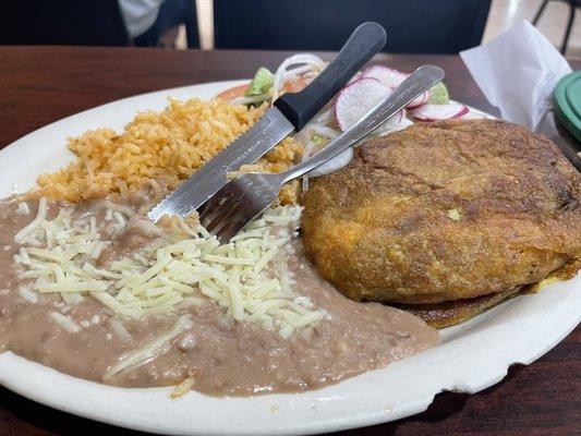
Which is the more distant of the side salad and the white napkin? The white napkin.
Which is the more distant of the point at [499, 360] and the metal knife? The metal knife.
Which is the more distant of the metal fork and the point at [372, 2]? The point at [372, 2].
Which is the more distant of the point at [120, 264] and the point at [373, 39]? The point at [373, 39].
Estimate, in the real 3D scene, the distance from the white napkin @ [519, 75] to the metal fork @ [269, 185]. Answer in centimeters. 24.3 centimetres.
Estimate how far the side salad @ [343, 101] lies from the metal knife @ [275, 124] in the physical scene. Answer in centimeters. 5.1 centimetres.
